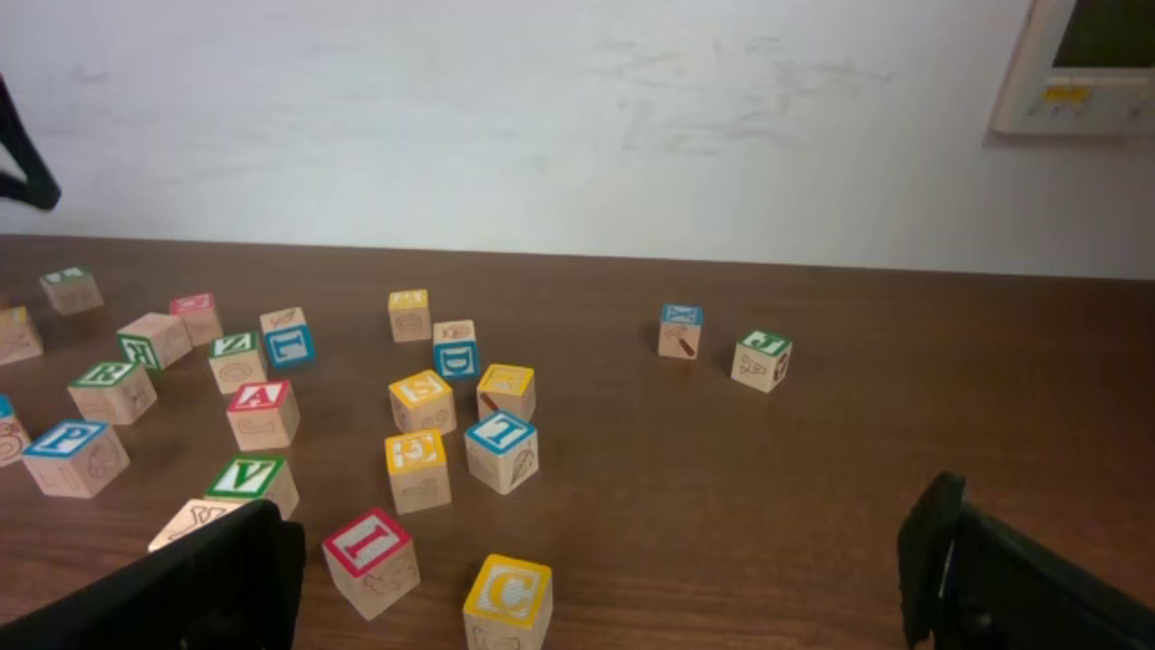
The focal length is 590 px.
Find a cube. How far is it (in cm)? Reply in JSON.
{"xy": [74, 459], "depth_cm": 31.4}
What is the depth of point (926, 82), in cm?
51.5
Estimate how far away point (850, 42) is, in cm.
50.5
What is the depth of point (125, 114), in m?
0.594
